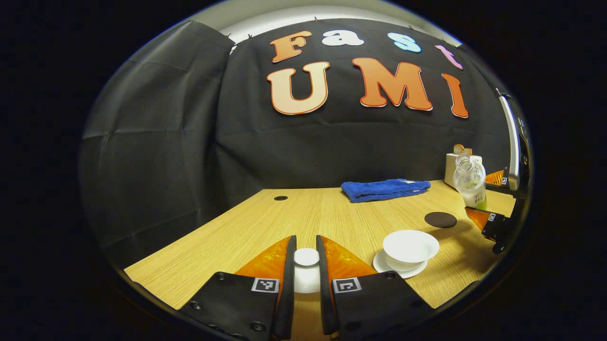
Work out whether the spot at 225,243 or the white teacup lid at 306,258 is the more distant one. the spot at 225,243
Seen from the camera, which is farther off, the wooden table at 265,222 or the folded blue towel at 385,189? the folded blue towel
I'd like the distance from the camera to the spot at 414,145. 0.536 m
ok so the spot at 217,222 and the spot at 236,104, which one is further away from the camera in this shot the spot at 236,104
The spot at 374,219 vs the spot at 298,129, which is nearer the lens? the spot at 374,219
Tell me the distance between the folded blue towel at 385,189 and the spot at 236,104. 0.826 m
